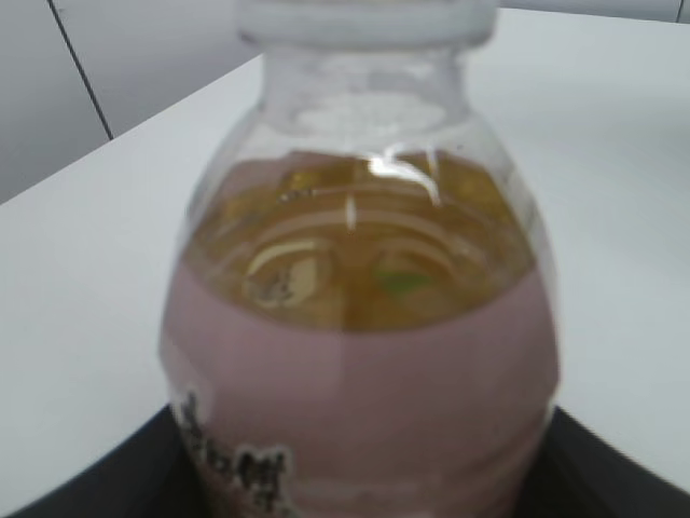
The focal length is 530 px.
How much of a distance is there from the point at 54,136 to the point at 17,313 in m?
0.255

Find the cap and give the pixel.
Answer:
[367,18]

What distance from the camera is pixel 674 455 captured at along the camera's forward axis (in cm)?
22.5

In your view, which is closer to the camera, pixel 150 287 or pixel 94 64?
pixel 150 287

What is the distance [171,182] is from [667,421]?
0.365m

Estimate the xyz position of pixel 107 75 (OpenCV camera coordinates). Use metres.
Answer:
(-0.245, -0.172, 0.552)

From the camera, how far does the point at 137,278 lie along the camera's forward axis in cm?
34.6

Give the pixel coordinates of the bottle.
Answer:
(360,356)

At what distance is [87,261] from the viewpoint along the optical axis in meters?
0.365

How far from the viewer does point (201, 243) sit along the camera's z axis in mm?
363

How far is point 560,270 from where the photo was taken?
1.021ft

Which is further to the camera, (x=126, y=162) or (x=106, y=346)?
(x=126, y=162)

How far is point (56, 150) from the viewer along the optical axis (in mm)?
531

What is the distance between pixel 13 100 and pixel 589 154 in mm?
493

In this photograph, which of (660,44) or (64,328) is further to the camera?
(660,44)

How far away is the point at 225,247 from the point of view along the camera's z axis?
1.158ft

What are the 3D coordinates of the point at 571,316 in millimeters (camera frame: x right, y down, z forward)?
(121, 40, 285)

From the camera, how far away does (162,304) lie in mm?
327

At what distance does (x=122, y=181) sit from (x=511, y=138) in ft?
1.042
